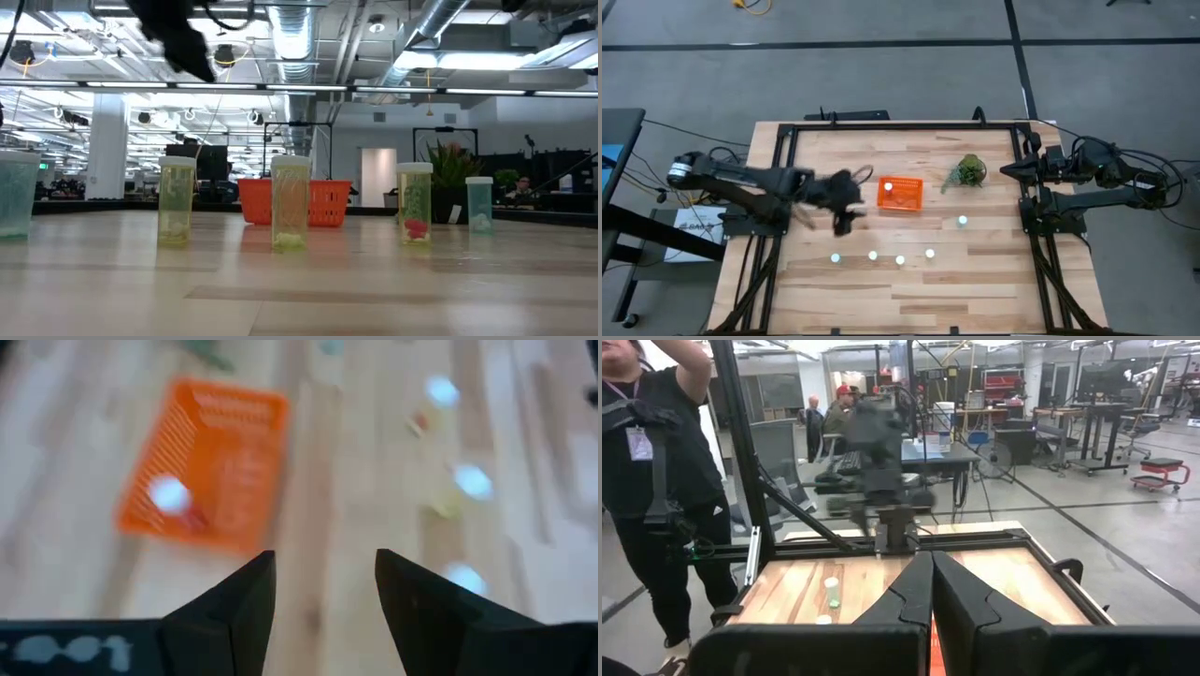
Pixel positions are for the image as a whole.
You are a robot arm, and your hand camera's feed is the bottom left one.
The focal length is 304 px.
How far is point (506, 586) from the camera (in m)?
0.283
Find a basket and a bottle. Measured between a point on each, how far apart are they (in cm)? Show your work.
Basket: at (220, 443), depth ≈ 32.3 cm
Bottle: at (168, 494), depth ≈ 23.4 cm
Offset across the image ≈ 6.2 cm
Depth offset = 32.3 - 23.4 = 8.9 cm
Straight-line distance = √(offset across the image² + depth offset²) = √(6.2² + 8.9²) = 10.8 cm
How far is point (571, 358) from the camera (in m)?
0.386
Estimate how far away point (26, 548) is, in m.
0.280
